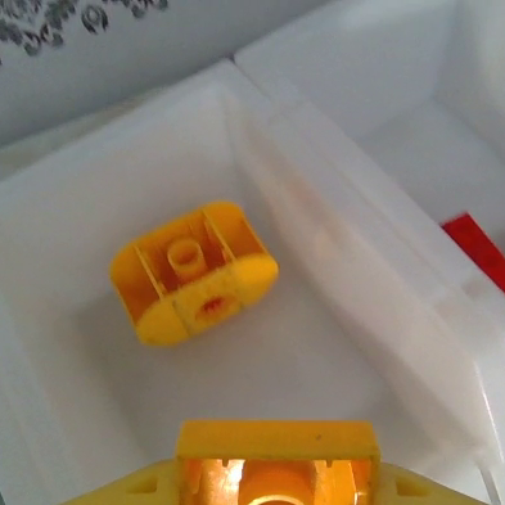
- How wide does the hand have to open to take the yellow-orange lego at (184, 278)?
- 2.4 inches
